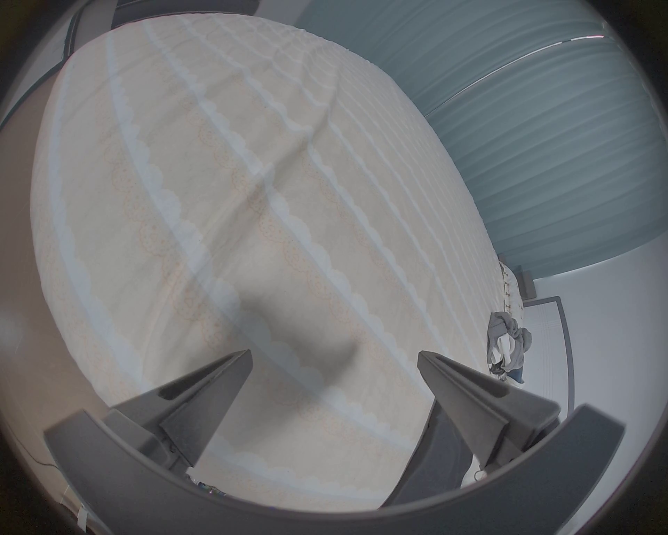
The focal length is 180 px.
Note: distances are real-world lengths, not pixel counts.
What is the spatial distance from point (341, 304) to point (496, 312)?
690 mm

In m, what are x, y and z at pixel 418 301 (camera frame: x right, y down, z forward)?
(0.114, 0.046, 0.225)

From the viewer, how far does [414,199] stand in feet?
0.977

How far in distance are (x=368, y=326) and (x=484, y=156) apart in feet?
5.225

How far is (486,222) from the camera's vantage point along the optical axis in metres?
1.217

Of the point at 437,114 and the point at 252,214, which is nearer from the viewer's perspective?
the point at 252,214

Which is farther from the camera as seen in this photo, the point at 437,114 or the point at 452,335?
the point at 437,114

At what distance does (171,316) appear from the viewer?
0.262ft

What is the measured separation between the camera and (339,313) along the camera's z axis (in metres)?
0.150

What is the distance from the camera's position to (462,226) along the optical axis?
49.5 centimetres

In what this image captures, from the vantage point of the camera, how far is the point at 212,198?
11.1cm

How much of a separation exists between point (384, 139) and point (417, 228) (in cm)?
18.9

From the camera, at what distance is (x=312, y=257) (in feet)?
0.486

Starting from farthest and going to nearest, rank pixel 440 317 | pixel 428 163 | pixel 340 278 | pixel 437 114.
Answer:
pixel 437 114 → pixel 428 163 → pixel 440 317 → pixel 340 278

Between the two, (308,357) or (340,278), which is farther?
(340,278)

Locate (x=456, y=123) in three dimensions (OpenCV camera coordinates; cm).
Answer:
(89.3, -105.0, 92.6)

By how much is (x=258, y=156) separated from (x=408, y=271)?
0.213 meters

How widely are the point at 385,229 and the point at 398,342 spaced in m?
0.135

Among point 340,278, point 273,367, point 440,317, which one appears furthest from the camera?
point 440,317

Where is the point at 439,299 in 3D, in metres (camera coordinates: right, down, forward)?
(0.171, 0.051, 0.265)

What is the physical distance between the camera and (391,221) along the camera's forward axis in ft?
0.758

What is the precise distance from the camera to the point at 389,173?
0.266 meters

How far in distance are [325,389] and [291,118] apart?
0.274 meters
